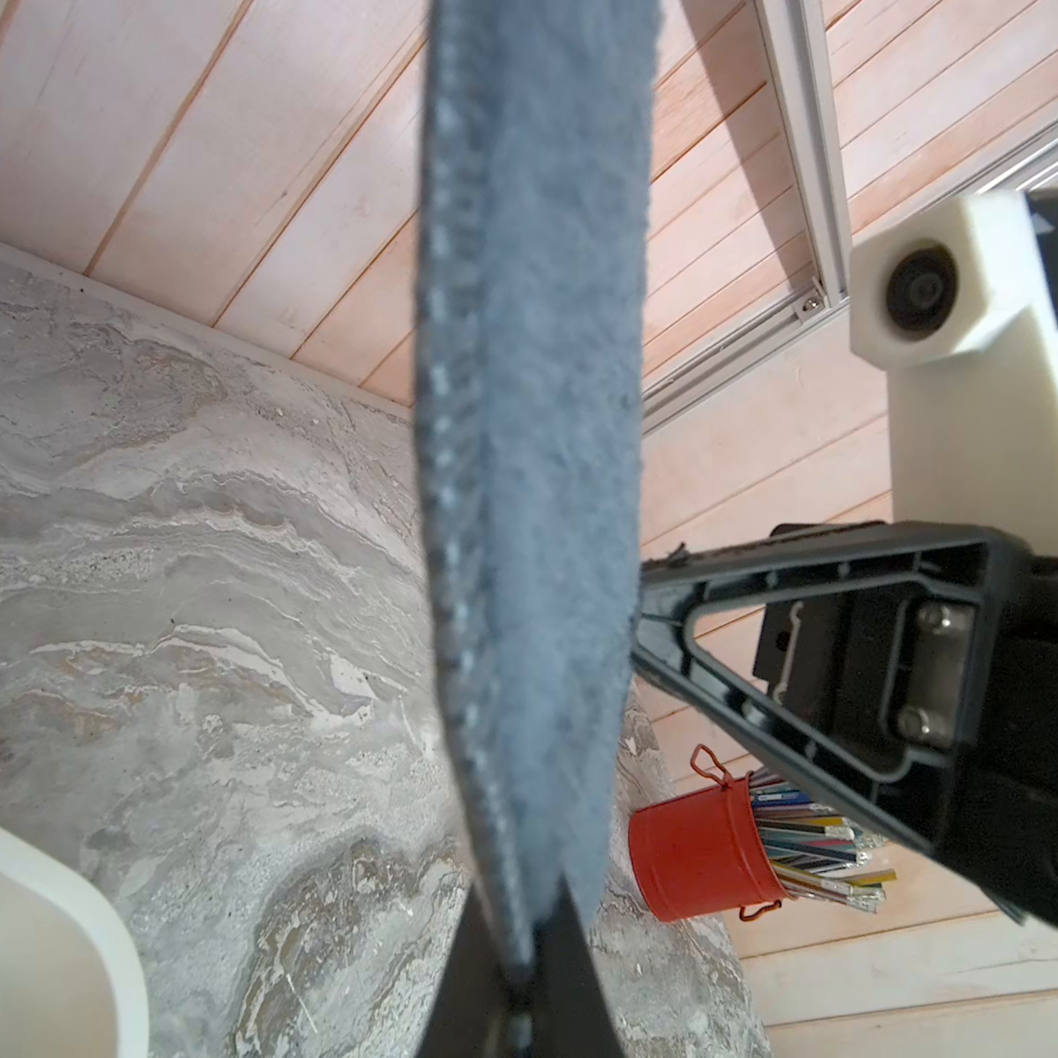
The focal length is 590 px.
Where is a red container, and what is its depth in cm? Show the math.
Position in the image: (697, 857)
Edges: (632, 863), (754, 822)
Apparent size = √((754 − 632)² + (863 − 822)²) = 129 px
Actual size ≈ 10.9 cm
Depth = focal length × actual size ÷ apparent size = 590 × 10.9 ÷ 129 = 49.9 cm
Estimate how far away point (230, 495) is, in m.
0.337
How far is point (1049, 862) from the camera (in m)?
0.106
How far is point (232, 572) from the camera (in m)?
0.317
